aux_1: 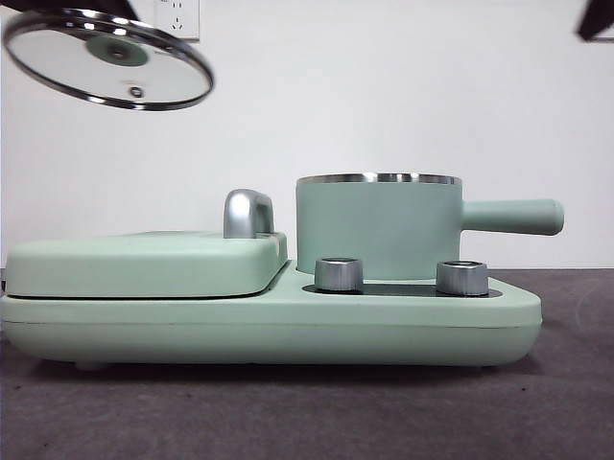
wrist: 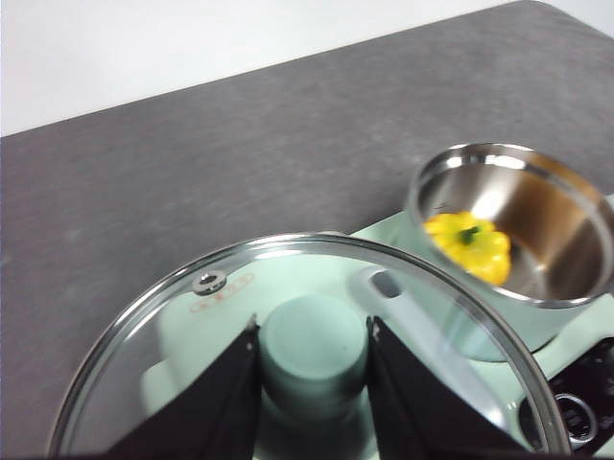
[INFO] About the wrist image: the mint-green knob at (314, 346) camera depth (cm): 10.7
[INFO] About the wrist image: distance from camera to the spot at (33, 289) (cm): 41.3
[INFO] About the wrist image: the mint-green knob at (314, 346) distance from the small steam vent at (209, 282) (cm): 7.9
